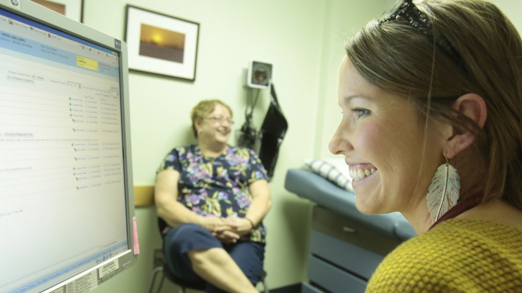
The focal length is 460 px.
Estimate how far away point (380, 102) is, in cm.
90.5
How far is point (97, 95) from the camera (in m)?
0.884
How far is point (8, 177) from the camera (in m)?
0.727
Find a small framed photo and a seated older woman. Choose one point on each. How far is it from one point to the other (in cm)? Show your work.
Small framed photo: pixel (161, 43), depth ≈ 232.9 cm
Seated older woman: pixel (219, 223), depth ≈ 219.6 cm
Offset in the image plane ≈ 95.0 cm
Depth offset = 232.9 − 219.6 = 13.3 cm
Straight-line distance = √(offset in the image plane² + depth offset²) = √(95.0² + 13.3²) = 95.9 cm
